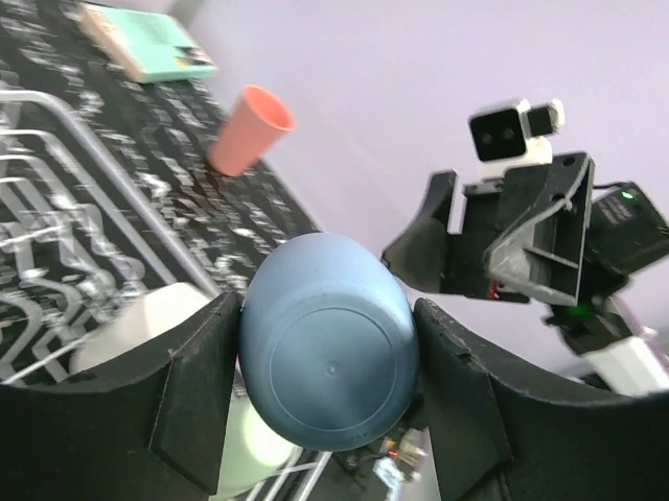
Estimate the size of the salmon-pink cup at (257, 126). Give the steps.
Actual size ≈ 14.4 cm
Endpoints: (230, 175), (275, 96)
Size in the image = sqrt((275 - 230)^2 + (175 - 96)^2) = 91 px
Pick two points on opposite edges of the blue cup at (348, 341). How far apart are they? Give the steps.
Actual size ≈ 5.3 cm
Endpoints: (240, 341), (417, 341)
Size in the image = 417 - 240 = 177 px
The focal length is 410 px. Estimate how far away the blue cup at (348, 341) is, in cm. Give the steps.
Distance from the camera = focal length * actual size / size in the image = 410 * 5.3 / 177 = 12.3 cm
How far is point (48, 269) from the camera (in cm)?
38.5
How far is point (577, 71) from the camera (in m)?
0.609
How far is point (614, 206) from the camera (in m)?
0.313
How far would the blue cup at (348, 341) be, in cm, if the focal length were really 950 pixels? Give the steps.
Distance from the camera = focal length * actual size / size in the image = 950 * 5.3 / 177 = 28.4 cm
